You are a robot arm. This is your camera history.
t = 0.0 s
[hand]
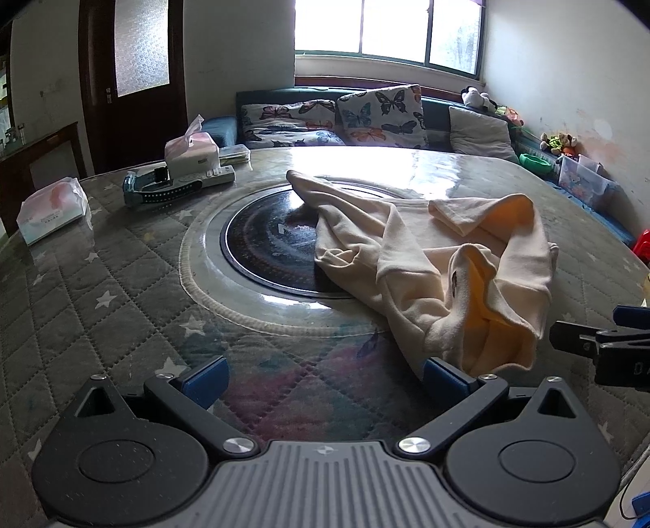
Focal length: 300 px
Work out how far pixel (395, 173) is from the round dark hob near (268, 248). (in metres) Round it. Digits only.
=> 0.30
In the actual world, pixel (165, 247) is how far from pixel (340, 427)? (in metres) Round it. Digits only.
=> 0.26
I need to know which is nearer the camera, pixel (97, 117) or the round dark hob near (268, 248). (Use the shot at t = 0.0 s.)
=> round dark hob near (268, 248)
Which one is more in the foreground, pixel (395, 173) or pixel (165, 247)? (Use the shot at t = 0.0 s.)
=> pixel (165, 247)
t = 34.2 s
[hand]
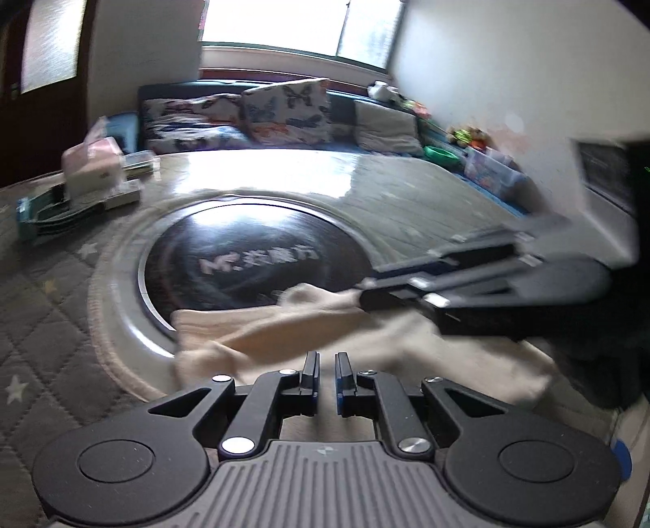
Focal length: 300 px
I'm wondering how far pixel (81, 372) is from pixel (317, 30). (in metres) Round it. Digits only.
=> 3.31
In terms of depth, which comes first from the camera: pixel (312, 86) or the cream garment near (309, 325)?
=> cream garment near (309, 325)
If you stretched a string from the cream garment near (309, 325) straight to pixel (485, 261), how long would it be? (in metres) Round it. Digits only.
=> 0.12
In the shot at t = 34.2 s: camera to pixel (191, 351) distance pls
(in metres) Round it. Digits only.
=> 0.15
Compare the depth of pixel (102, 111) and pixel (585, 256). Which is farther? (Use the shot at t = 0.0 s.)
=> pixel (102, 111)
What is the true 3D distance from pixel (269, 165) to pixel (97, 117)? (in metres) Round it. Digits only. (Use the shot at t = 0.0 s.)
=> 2.37
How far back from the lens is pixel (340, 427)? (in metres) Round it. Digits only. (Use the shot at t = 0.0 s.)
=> 0.16
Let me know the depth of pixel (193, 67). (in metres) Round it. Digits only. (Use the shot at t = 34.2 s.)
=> 1.47
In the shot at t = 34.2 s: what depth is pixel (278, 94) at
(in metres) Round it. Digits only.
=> 1.68
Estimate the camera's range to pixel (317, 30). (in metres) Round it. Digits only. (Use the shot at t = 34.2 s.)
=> 2.19
